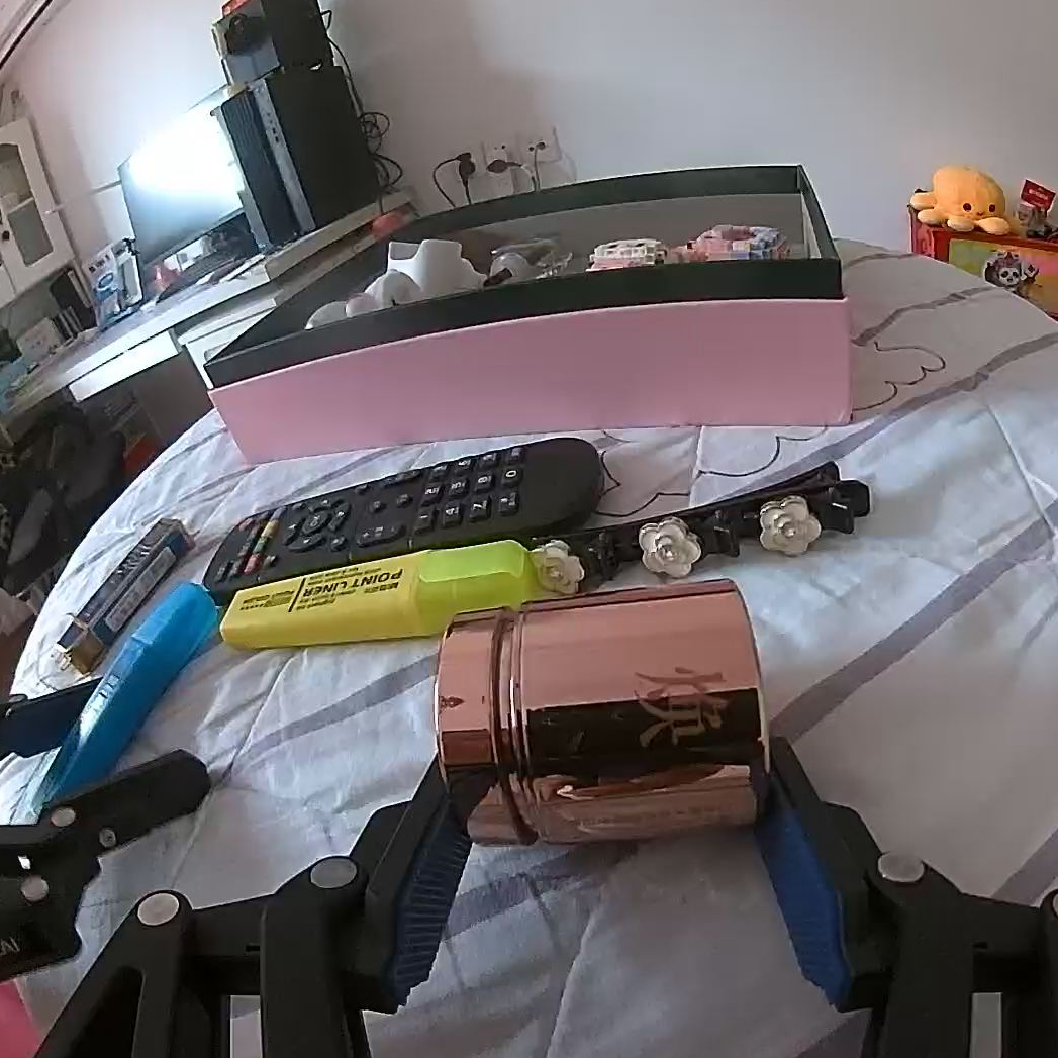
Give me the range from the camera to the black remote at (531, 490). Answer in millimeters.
181
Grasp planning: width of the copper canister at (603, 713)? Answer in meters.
0.050
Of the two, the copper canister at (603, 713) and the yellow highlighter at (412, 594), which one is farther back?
yellow highlighter
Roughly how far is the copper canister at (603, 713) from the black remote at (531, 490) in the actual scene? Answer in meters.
0.104
